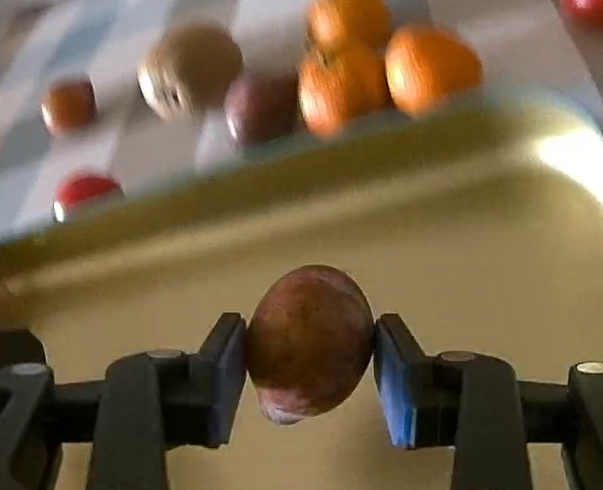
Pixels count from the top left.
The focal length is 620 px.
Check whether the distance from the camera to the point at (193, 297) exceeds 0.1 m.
yes
